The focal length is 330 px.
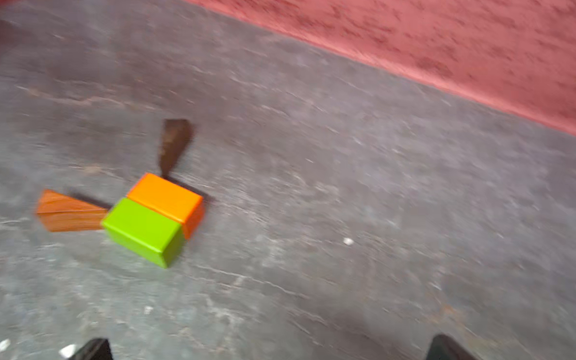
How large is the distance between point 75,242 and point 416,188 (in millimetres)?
340

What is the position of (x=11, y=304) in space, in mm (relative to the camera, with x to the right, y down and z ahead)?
(-221, 92, 246)

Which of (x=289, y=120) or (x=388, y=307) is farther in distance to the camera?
(x=289, y=120)

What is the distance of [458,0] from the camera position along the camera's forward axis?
422mm

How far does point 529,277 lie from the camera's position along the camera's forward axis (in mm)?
311

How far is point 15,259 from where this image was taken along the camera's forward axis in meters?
0.267

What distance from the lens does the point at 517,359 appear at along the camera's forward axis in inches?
10.53

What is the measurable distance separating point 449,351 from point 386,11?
469 mm

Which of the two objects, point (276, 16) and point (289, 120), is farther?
point (276, 16)

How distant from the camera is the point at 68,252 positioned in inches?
10.87

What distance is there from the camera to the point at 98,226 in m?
0.288

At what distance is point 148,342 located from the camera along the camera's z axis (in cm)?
24.2

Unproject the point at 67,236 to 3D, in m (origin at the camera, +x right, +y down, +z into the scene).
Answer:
(-0.202, 0.048, 0.285)

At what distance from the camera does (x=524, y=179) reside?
0.385m

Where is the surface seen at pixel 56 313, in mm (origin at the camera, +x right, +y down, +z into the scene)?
(-183, 98, 246)

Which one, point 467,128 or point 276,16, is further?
point 276,16

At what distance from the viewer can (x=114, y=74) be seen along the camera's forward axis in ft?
1.414

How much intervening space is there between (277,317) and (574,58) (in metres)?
0.446

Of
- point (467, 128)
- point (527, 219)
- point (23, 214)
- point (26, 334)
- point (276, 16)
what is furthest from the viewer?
point (276, 16)

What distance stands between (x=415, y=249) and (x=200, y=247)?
199mm

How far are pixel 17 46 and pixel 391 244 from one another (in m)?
0.567

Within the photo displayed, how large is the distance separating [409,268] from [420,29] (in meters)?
0.320

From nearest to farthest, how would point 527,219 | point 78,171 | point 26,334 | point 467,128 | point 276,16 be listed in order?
point 26,334 → point 78,171 → point 527,219 → point 467,128 → point 276,16
